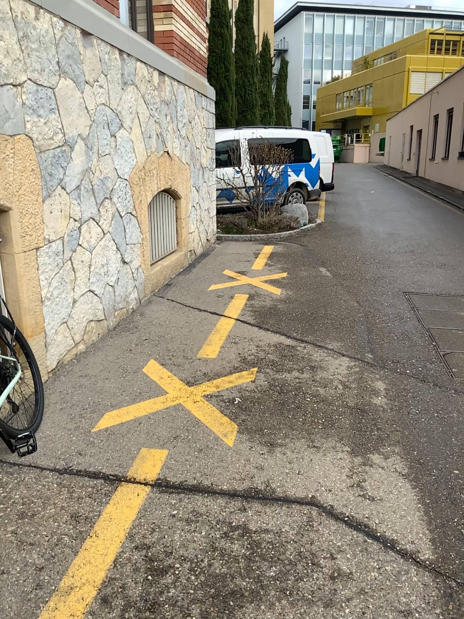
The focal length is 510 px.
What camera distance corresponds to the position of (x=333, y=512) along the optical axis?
2229 millimetres

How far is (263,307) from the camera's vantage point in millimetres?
4973

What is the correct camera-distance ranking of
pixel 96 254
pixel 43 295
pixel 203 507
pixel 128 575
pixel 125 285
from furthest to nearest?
pixel 125 285 > pixel 96 254 > pixel 43 295 > pixel 203 507 > pixel 128 575

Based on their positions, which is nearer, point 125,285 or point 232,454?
point 232,454

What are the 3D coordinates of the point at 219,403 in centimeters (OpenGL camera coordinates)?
(-7, -62, -315)

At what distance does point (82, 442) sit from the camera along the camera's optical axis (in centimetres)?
272

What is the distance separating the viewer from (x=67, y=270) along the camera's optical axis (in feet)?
11.9

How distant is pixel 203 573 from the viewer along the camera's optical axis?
191 cm

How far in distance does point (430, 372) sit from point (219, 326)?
173 cm

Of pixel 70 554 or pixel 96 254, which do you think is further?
pixel 96 254

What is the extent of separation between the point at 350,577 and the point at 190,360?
2.12 metres

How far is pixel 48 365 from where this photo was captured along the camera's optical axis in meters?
3.49

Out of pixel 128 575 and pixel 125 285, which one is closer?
pixel 128 575

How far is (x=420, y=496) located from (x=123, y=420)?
1600mm

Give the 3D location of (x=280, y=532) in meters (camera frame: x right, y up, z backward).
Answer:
(0.20, -0.94, -2.12)

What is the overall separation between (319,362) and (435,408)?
91 cm

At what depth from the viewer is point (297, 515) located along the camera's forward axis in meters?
2.21

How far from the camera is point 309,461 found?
2582 millimetres

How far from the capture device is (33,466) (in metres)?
2.53

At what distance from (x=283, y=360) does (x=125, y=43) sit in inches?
120

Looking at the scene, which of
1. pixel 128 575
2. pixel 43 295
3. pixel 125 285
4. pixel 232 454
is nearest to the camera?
pixel 128 575

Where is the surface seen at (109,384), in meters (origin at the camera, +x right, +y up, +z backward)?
(-0.80, -0.54, -3.38)

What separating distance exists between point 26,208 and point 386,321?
10.4 ft
